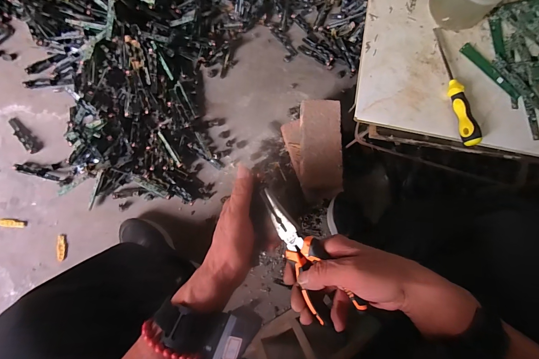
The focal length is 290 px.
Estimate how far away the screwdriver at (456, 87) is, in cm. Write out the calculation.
Edge pixels: (435, 28), (475, 146)
Real size parallel to the image plane ~ 15.7 cm
Apparent size = sqrt((475 - 435)**2 + (146 - 28)**2) = 125 px
Distance from the camera = focal length * real size / apparent size = 290 * 15.7 / 125 = 36.4 cm
